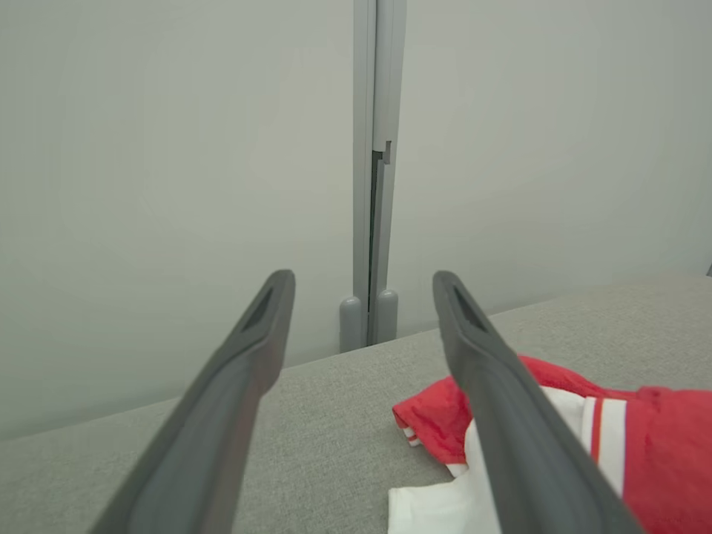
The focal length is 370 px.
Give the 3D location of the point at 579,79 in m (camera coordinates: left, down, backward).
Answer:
(-0.367, -0.308, -0.559)

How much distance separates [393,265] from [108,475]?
0.463m

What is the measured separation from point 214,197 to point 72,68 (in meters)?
0.192

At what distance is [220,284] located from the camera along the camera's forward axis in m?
0.534

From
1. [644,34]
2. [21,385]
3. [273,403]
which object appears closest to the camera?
[273,403]

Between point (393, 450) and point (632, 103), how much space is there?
740 mm

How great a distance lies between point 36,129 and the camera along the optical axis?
38.2cm

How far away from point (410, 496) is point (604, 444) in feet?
0.371

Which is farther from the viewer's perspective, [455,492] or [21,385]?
[21,385]

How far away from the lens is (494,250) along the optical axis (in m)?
0.677

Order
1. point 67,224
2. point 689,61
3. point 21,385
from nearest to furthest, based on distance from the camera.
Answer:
1. point 67,224
2. point 21,385
3. point 689,61

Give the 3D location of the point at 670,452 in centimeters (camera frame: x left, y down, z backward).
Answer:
(-13.2, 7.9, -14.2)

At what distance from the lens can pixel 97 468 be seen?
0.808 ft

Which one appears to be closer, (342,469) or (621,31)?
(342,469)

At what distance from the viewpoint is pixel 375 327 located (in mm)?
670

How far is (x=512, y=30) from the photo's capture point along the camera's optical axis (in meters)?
0.487

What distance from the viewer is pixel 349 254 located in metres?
0.582

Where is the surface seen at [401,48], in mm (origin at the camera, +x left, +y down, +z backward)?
(-59, -285, -458)

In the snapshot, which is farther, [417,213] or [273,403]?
[417,213]

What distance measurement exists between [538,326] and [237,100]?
431mm

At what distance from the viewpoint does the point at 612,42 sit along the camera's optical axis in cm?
54.6

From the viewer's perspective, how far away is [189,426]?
0.207ft

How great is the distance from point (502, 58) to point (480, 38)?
48 mm
